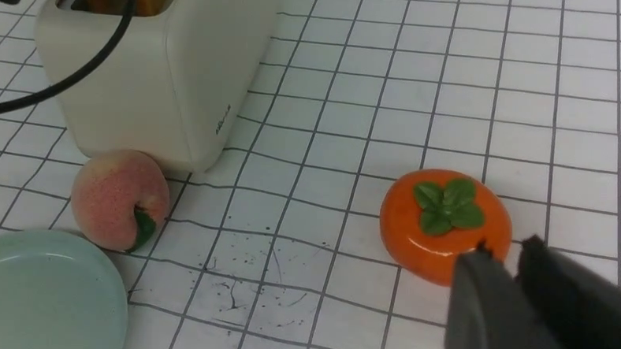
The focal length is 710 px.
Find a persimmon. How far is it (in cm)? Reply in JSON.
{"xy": [446, 215], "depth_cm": 48.2}
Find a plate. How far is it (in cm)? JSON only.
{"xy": [8, 329], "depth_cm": 54.5}
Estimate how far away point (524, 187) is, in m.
0.55
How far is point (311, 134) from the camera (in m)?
0.63
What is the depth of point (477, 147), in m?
0.59
